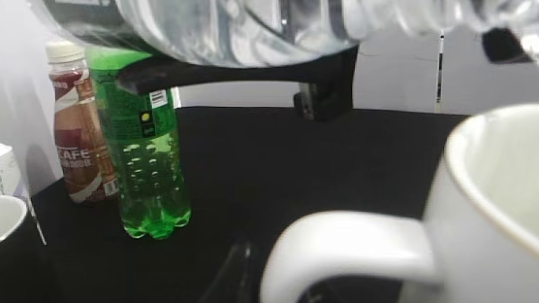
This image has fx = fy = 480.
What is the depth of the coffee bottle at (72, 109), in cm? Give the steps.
True span ~ 15.3 cm
Edge pixels: (56, 40), (94, 200)
Apparent span = sqrt((94 - 56)**2 + (200 - 40)**2) = 164 px
Distance = focal length * true span / apparent span = 480 * 15.3 / 164 = 44.8 cm
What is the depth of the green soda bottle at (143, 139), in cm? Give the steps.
True span ~ 5.7 cm
Edge pixels: (108, 147), (177, 132)
Apparent span = sqrt((177 - 108)**2 + (147 - 132)**2) = 71 px
Distance = focal length * true span / apparent span = 480 * 5.7 / 71 = 38.5 cm
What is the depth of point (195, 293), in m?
0.338
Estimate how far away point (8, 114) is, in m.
0.485
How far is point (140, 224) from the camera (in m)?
0.405
